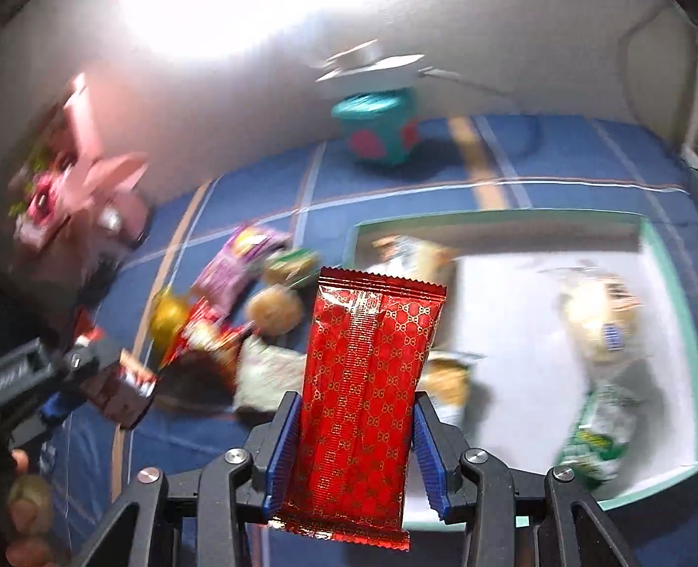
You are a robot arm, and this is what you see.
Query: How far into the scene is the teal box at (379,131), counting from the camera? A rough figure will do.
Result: About 12 inches.
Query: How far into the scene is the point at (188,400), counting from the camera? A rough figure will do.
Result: About 10 inches.
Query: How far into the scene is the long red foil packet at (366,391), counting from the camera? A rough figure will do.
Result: About 4 inches.
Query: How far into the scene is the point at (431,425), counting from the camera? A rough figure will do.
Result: About 3 inches.
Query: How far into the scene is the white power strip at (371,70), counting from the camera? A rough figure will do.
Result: About 11 inches.
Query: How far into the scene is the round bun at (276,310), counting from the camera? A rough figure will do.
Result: About 10 inches.
